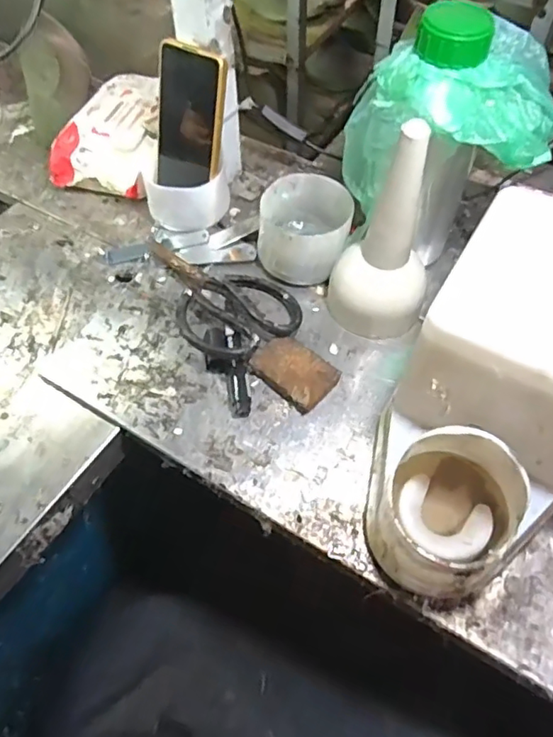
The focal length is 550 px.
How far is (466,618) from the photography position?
1.260ft

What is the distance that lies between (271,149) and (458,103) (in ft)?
1.010

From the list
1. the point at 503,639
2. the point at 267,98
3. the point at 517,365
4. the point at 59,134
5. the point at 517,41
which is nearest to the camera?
the point at 517,365

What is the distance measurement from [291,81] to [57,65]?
51.4cm

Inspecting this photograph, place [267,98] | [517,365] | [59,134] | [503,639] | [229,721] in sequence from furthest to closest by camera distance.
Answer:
[267,98] > [59,134] > [229,721] > [503,639] > [517,365]

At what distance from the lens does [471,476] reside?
1.362ft

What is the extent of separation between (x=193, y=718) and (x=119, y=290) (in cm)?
41.9

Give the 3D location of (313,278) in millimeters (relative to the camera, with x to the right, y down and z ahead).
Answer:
(36, -88, 538)

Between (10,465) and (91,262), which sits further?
(91,262)

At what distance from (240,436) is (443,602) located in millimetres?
195

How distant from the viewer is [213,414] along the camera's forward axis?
1.541 ft

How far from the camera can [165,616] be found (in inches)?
24.38

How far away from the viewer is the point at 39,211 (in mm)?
627

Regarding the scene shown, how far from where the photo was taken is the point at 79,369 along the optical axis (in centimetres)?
49.3

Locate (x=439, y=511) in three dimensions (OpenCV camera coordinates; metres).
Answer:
(0.121, 0.106, 0.410)

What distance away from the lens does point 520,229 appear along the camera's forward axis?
0.377m

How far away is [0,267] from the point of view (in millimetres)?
579

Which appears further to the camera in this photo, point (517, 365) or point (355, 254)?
point (355, 254)

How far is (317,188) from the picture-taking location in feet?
1.797

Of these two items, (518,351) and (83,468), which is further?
(83,468)

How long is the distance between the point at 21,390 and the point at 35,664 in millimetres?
368

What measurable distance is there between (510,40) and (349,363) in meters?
0.287

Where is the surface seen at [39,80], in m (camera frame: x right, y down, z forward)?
(-0.278, -0.338, 0.648)
